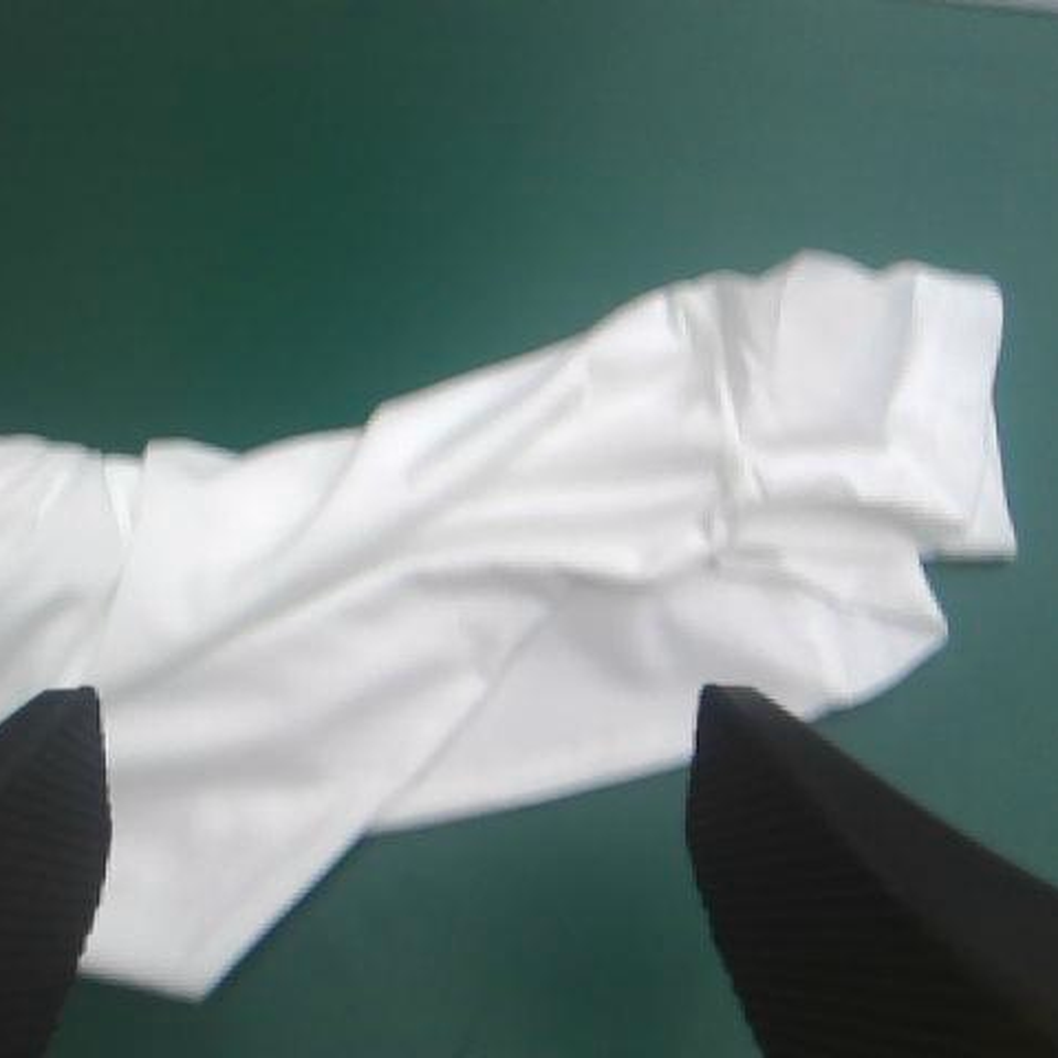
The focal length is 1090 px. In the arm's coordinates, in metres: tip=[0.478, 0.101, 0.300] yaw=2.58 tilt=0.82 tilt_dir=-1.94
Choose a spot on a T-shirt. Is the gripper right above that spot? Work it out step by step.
T-shirt: at (514, 554)
Going straight down, the gripper lands at: (525, 906)
Offset right in the picture ≈ 0.001 m
Offset up in the picture ≈ 0.101 m
Picture right, in the arm's axes = (cos(yaw), sin(yaw)) = (cos(2.58), sin(2.58)) = (-0.846, 0.533)
Picture up, in the arm's axes = (-sin(yaw), cos(yaw)) = (-0.533, -0.846)
Move = offset right × picture right + offset up × picture up = 0.001 × (-0.846, 0.533) + 0.101 × (-0.533, -0.846) = (-0.055, -0.085) m
New position = tip + move = (0.478, 0.101) + (-0.055, -0.085) = (0.423, 0.016) m
Length of the move = √((-0.055)² + (-0.085)²) = 0.101 m
Lined up (within 0.02 m)? 0.101 ≥ 0.02, so no
